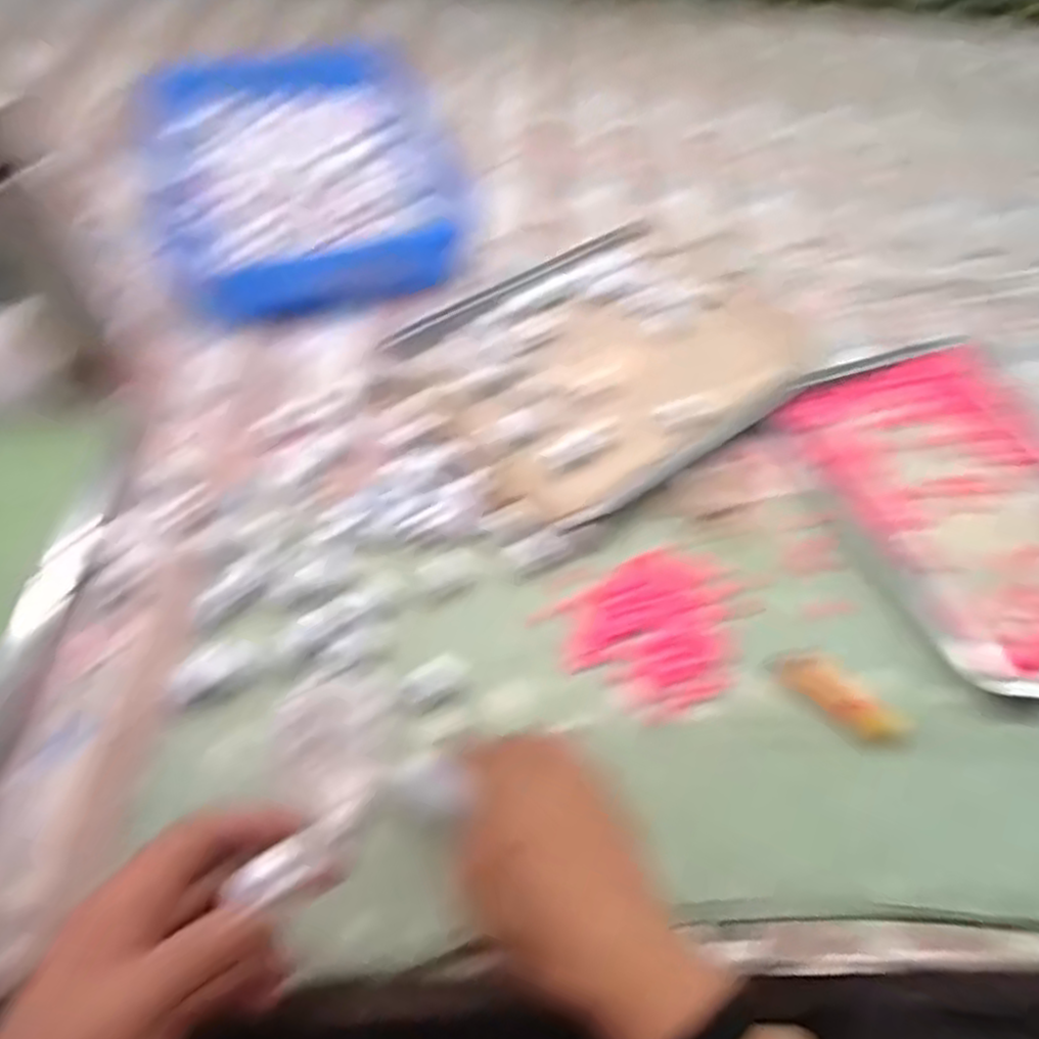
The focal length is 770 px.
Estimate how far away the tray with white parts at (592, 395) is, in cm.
65.5
